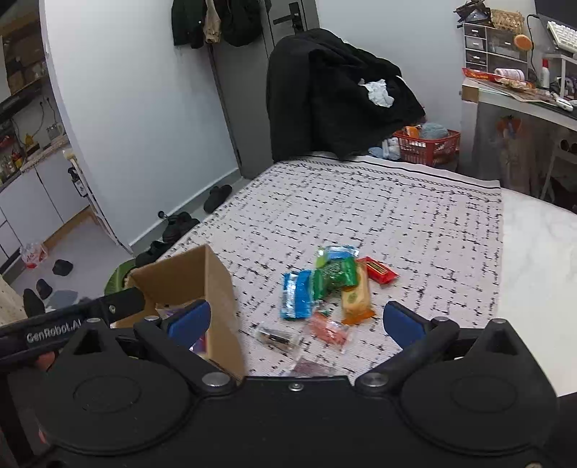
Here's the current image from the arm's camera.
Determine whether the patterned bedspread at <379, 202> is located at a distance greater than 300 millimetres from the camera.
Yes
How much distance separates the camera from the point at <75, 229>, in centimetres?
184.7
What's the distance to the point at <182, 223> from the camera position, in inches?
55.4
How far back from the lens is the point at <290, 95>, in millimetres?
644
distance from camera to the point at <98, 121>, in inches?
38.6
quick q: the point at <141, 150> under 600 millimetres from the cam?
No
